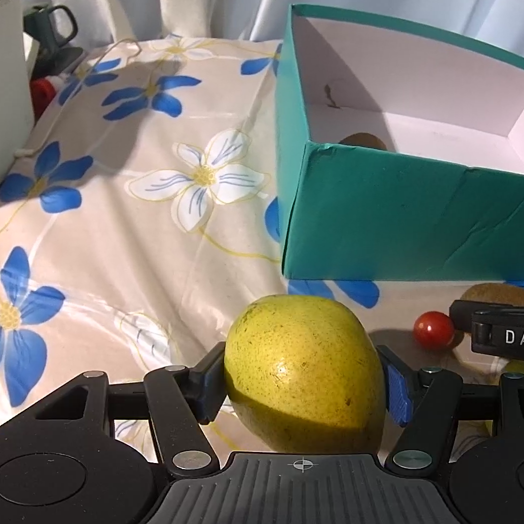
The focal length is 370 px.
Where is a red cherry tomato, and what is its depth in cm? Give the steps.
Location: (434, 329)
Endpoints: (431, 311), (435, 349)
Size in the image = √((435 - 431)² + (349 - 311)²) = 38 px
Actual size ≈ 2.3 cm
Distance from the camera = focal length · actual size / size in the image = 370 · 2.3 / 38 = 22.4 cm
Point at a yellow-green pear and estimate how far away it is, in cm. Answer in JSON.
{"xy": [301, 371], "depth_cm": 9.9}
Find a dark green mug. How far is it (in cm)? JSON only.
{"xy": [51, 26], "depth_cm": 33.4}
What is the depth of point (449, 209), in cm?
18.6
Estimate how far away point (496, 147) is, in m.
0.371
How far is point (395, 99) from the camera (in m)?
0.351
